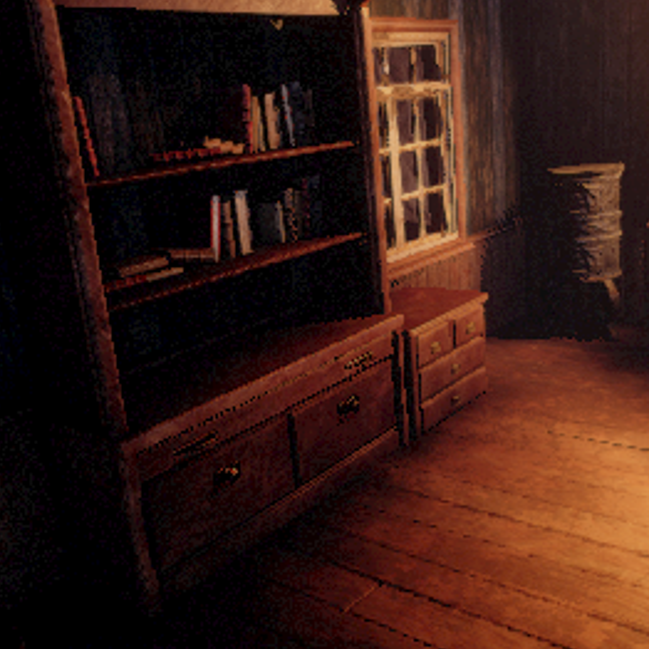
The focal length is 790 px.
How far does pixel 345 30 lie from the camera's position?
4.16m

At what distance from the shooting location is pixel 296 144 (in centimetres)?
423

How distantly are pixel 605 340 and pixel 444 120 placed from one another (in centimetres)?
213

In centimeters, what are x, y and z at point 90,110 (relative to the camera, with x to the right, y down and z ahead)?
(-105, -95, 354)

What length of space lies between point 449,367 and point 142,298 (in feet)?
7.59

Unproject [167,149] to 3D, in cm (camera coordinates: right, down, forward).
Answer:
(-78, -85, 390)

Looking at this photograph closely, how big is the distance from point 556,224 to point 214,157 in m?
3.40

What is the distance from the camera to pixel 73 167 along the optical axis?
2.84 m

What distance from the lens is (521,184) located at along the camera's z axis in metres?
6.97

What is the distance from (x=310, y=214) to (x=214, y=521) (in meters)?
1.79

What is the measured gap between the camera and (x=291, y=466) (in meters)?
3.90

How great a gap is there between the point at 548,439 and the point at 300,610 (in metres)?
2.01

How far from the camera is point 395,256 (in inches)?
215

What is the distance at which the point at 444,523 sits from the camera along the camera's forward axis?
378 centimetres

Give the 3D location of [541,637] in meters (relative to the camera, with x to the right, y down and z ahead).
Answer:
(0.80, 1.17, 2.93)

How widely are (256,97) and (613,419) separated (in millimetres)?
2796

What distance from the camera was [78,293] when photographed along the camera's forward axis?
2962 mm

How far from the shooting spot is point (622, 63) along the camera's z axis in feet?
20.4
